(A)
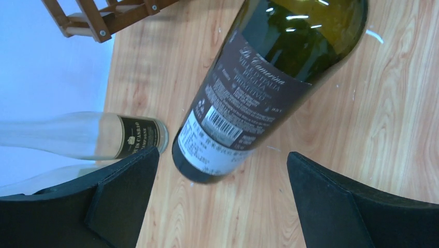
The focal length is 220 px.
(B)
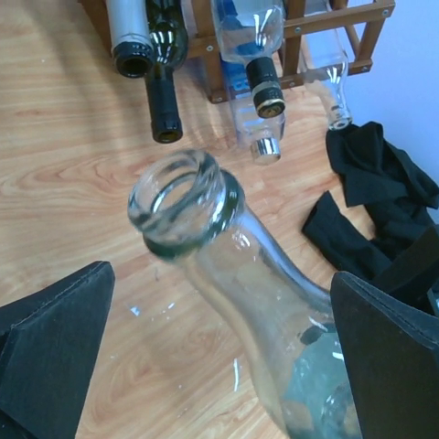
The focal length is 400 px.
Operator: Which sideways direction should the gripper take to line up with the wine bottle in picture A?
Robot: Right.
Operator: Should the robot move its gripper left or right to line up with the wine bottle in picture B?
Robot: Left.
